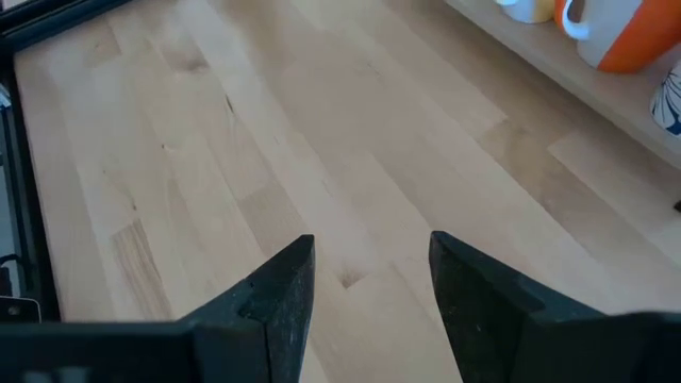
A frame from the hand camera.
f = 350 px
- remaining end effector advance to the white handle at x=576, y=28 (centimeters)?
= 22.6
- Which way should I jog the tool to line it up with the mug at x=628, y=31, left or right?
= right
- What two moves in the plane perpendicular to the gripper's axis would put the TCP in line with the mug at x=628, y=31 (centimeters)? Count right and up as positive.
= 21.3, 7.9
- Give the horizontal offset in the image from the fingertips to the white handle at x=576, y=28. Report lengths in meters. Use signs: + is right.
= 0.190
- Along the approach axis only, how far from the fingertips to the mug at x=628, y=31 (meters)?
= 0.198
